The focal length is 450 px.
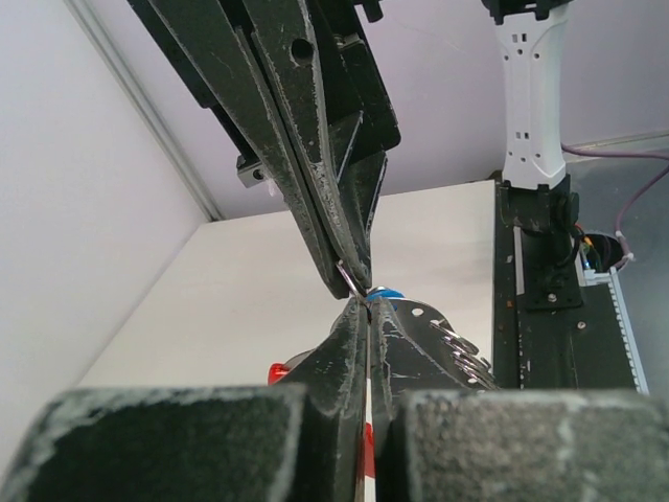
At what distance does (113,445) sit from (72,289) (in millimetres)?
920

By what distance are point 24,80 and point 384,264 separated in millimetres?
679

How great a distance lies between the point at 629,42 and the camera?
26.64 inches

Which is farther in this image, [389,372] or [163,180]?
[163,180]

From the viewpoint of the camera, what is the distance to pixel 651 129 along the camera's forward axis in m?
0.750

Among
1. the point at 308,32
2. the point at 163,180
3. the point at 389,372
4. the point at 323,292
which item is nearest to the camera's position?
the point at 389,372

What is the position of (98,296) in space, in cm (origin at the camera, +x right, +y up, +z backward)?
(-43.8, -8.5, -87.7)

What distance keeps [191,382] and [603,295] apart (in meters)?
0.605

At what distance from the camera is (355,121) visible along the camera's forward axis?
0.602ft

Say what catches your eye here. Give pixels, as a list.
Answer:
- keyring (347, 278)

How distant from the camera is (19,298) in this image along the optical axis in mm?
756

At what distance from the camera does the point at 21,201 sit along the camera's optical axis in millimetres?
774

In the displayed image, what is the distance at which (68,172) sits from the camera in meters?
0.851

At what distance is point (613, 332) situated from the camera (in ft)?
1.646

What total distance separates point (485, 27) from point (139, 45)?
0.670 meters

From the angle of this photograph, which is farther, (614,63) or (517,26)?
(614,63)

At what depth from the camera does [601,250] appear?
0.597m

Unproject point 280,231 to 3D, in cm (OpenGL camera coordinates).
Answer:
(-11.2, 4.1, -97.1)
